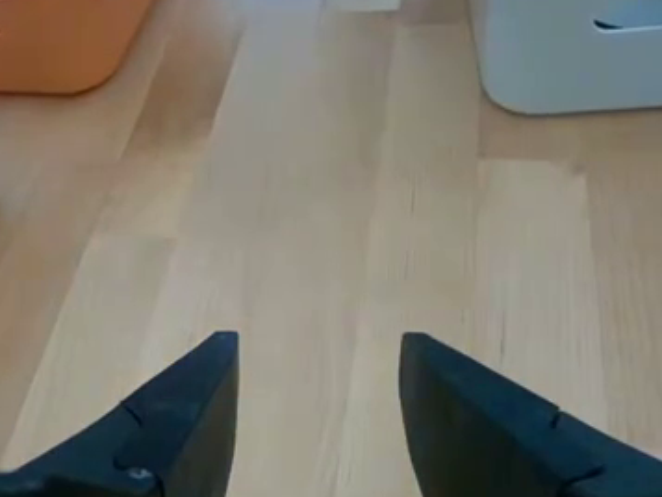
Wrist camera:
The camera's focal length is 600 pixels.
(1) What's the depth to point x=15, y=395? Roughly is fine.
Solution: Roughly 25 centimeters
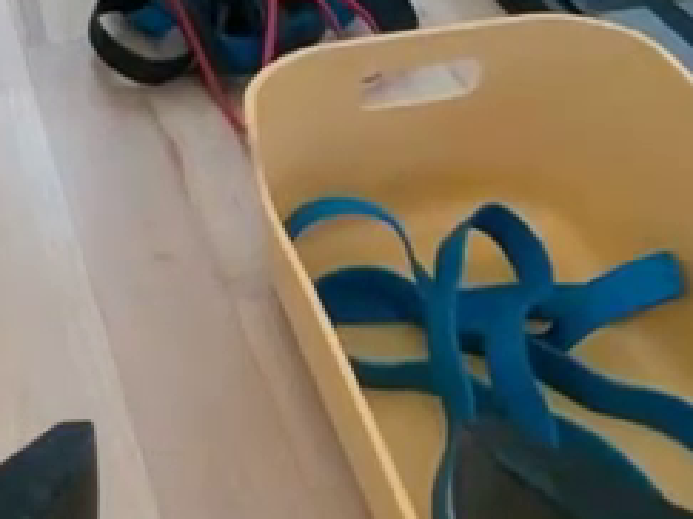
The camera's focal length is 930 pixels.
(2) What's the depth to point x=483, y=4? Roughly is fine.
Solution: Roughly 50 centimeters
